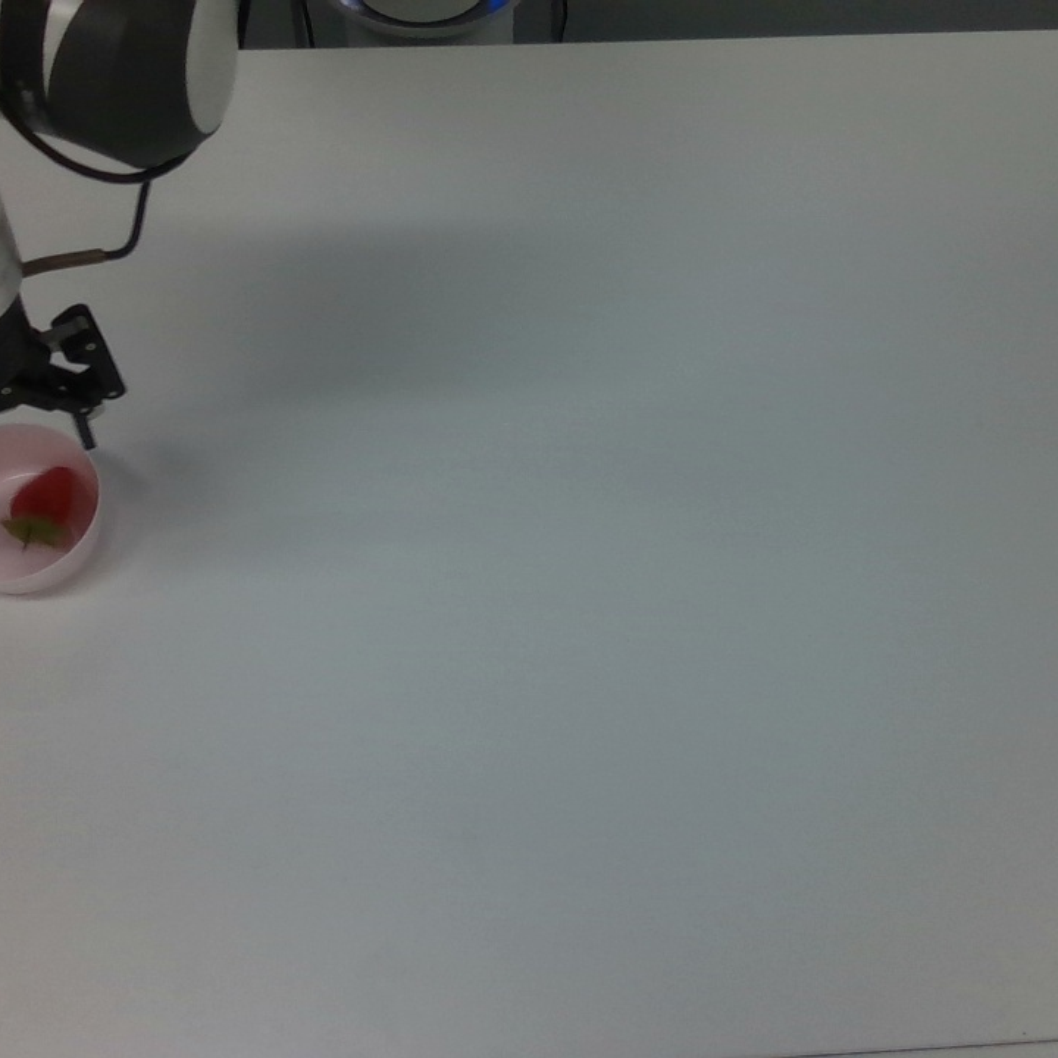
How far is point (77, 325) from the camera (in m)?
0.724
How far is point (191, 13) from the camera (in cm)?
56.4
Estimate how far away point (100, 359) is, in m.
0.737
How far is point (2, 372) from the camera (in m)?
0.671
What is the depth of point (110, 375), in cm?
75.4
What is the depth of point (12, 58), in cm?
56.2
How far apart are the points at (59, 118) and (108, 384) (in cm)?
20.6
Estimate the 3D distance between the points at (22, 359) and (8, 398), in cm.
4.2
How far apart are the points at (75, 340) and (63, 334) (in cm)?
0.7
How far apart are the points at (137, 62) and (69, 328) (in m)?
0.210
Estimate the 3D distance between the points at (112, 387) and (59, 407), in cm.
3.3
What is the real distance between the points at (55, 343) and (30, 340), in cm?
2.9
